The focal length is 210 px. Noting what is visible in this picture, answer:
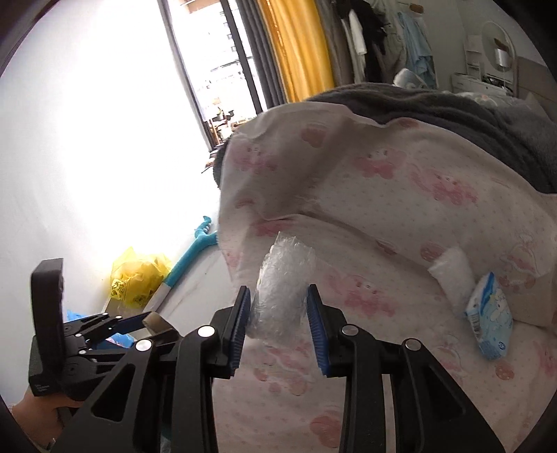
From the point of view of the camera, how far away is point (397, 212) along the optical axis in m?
0.20

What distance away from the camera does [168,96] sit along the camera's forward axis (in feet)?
4.47

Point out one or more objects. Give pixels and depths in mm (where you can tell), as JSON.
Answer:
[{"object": "white wad", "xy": [453, 275], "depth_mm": 138}, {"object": "pink-patterned quilt", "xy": [383, 195], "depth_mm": 211}, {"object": "grey blanket", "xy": [453, 115]}, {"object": "blue tissue pack", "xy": [489, 321]}]

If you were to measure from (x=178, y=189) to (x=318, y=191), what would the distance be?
1498mm

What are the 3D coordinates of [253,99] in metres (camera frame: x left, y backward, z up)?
(0.238, -1.782, 1.323)

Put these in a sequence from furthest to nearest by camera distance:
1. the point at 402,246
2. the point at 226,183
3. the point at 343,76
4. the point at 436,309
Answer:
the point at 343,76, the point at 226,183, the point at 402,246, the point at 436,309

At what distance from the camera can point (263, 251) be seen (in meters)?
0.28

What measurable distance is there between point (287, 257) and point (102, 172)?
46.53 inches

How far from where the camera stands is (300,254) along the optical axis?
122 millimetres

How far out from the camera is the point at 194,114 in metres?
1.80

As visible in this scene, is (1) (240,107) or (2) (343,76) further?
(1) (240,107)

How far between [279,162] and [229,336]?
0.22 metres

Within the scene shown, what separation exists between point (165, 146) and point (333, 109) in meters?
1.55

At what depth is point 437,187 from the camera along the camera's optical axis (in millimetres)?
167

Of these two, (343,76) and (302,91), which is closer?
(343,76)

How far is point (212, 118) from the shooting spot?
203.5 cm

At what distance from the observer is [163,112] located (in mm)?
1311

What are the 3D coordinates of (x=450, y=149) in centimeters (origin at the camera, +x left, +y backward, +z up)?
(-20.5, -17.6, 10.2)
